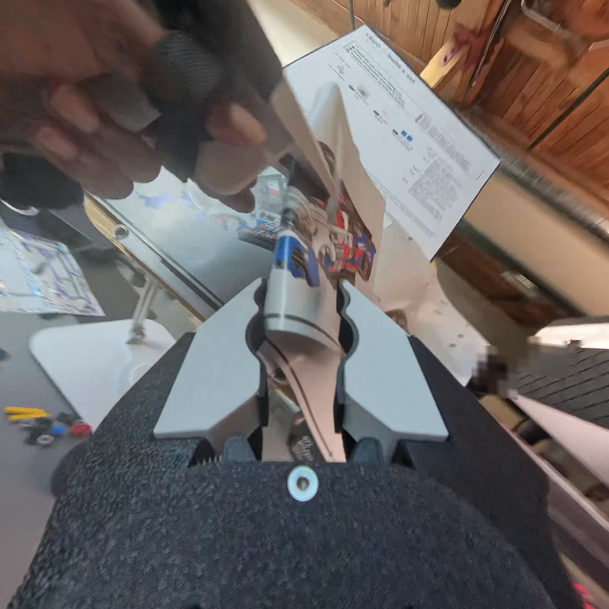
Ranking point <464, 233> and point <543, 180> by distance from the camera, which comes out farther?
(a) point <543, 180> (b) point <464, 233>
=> (b)
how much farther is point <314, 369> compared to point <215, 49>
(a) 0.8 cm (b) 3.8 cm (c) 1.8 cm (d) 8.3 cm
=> (d)
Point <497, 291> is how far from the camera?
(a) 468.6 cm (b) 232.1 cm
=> (a)
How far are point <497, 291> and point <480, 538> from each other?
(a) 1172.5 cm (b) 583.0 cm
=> (b)
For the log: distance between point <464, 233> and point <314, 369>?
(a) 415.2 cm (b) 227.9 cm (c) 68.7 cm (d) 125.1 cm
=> (a)
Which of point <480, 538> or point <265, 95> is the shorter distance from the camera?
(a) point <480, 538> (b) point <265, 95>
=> (a)
